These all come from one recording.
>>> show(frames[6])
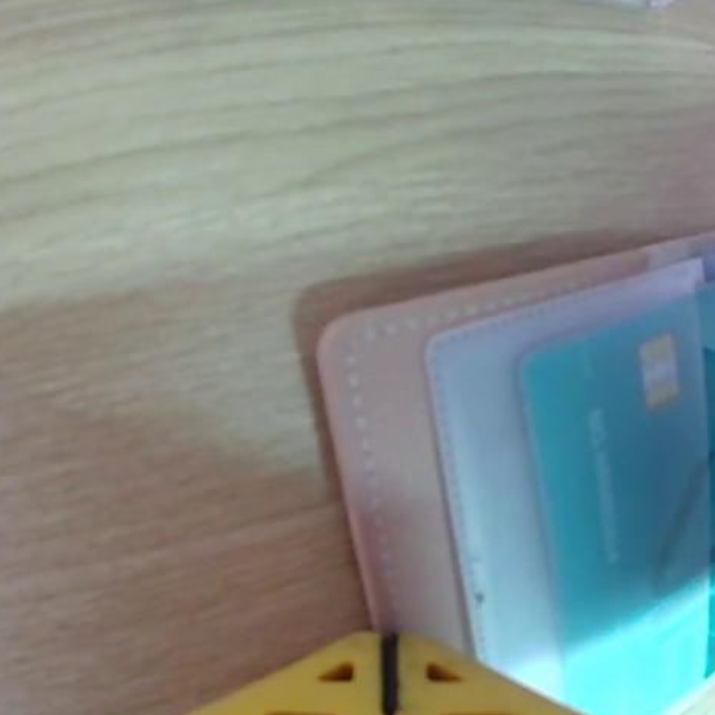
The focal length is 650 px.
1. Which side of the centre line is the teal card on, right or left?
Right.
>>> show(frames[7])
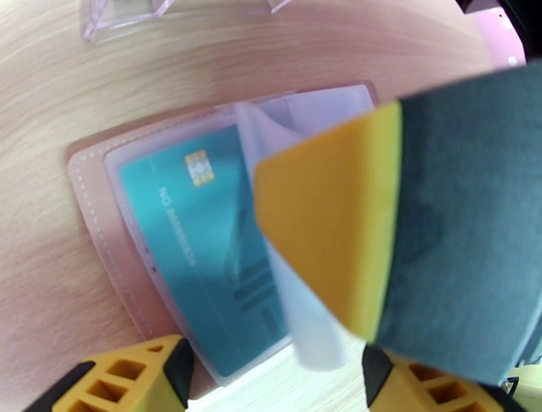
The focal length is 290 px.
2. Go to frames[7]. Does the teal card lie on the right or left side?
Left.
